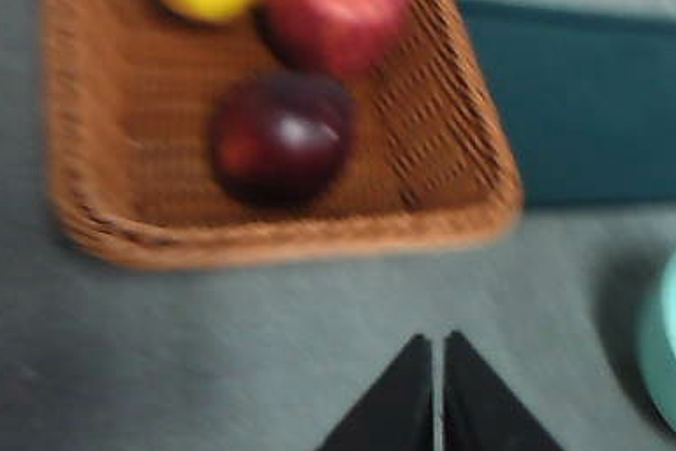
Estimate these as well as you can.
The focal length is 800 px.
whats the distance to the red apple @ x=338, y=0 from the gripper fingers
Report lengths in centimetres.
Around 28.2 cm to the red apple @ x=338, y=0.
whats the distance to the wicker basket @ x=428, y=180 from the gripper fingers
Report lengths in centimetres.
Around 27.4 cm to the wicker basket @ x=428, y=180.
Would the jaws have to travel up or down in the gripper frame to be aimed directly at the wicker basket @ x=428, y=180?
It's down.
